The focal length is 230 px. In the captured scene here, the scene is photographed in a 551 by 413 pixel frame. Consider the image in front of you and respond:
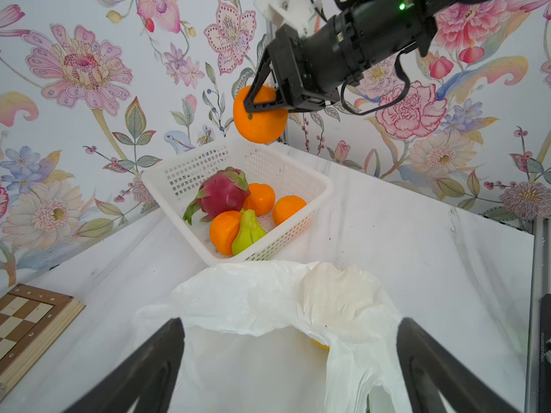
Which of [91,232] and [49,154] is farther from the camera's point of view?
[91,232]

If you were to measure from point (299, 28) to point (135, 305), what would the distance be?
0.460 m

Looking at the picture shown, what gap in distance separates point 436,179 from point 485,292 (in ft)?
0.994

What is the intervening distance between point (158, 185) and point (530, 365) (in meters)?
0.692

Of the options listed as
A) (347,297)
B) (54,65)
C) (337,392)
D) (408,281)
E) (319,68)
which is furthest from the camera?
(54,65)

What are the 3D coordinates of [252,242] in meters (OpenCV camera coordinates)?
(-0.037, 0.057, 0.399)

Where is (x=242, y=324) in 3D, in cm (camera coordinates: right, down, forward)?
(-3.4, 11.6, 25.2)

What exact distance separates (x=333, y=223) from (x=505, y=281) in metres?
0.304

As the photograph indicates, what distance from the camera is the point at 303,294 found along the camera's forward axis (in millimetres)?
284

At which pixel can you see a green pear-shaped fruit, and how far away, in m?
[247, 232], 0.408 m

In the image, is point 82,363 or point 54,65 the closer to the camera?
point 82,363

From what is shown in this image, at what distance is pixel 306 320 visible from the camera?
0.254 meters

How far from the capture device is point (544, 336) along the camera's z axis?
0.298 m

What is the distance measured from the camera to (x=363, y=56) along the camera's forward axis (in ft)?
0.714

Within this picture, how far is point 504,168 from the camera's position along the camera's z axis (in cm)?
46.5

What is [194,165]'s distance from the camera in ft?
1.926

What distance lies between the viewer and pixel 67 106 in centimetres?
46.3

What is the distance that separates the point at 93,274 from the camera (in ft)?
1.537
